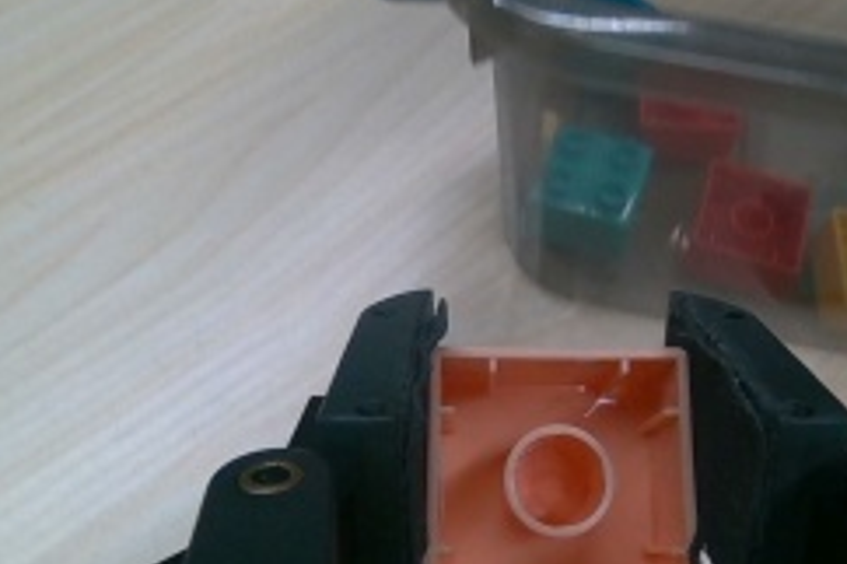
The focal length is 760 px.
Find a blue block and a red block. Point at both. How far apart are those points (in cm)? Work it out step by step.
Blue block: at (596, 169), depth ≈ 16.7 cm
Red block: at (747, 239), depth ≈ 17.9 cm
Offset in the image plane ≈ 4.0 cm
Depth offset = 17.9 - 16.7 = 1.2 cm
Total distance = √(offset in the image plane² + depth offset²) = √(4.0² + 1.2²) = 4.2 cm
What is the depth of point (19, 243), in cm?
24.6
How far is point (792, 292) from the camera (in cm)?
20.0
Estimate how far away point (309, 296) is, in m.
0.24
